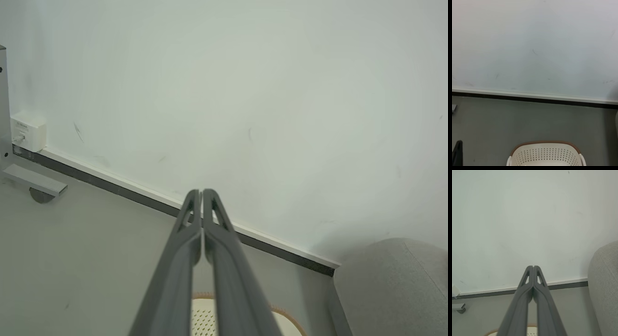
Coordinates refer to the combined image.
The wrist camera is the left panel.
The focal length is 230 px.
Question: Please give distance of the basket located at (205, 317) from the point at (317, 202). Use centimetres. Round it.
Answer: The distance is about 47 centimetres.

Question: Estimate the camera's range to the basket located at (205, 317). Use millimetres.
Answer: That's 444 millimetres.

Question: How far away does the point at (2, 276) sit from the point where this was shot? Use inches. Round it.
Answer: 16 inches from the camera.

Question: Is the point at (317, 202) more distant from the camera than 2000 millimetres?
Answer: nope

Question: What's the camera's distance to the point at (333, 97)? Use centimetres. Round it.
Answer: Approximately 58 centimetres.

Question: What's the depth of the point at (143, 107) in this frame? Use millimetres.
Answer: I'd estimate 596 millimetres.

